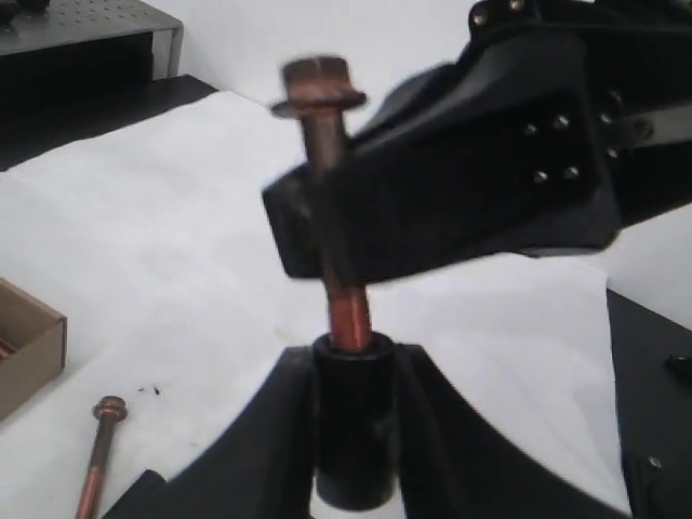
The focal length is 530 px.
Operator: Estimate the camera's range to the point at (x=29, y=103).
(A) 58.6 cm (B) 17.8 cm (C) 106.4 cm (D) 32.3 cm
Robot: A
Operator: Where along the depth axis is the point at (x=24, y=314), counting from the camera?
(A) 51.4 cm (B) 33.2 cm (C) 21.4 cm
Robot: B
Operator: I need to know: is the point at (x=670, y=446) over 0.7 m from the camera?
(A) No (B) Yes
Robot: A
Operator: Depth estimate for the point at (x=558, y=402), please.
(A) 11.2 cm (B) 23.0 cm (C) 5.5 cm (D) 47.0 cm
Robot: D
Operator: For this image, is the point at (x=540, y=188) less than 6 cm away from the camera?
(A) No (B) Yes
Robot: A
